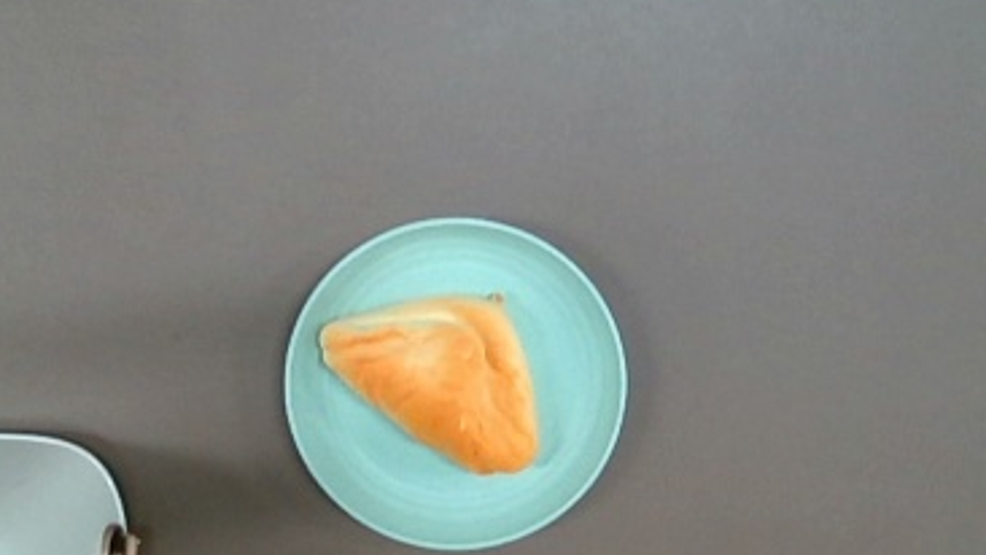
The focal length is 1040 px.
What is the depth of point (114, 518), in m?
0.618
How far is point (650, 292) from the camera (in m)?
0.622
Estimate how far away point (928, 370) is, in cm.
63.4
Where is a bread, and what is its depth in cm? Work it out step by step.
Position in the image: (437, 362)
Opposite edges: (412, 304), (450, 458)
Apparent size = √((450 − 412)² + (458 − 304)²) = 159 px
Real size ≈ 9.2 cm
Distance = focal length × real size ÷ apparent size = 1040 × 9.2 ÷ 159 = 60.2 cm
